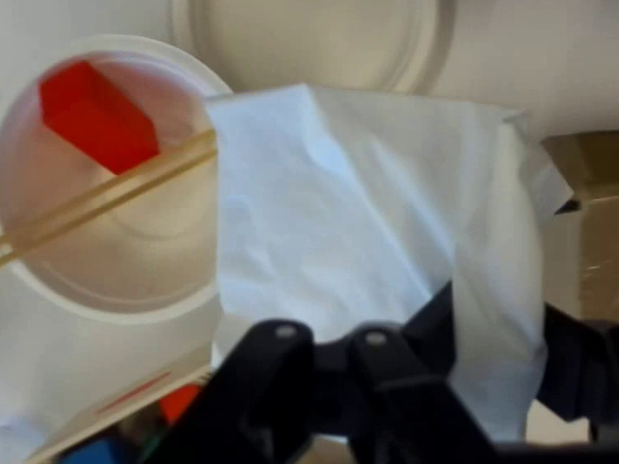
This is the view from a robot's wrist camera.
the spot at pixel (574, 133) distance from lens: 14.2 in
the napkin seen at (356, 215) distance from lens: 6.8 in
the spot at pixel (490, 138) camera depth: 6.4 in
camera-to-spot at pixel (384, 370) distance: 4.3 in
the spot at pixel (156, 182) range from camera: 14.8 in
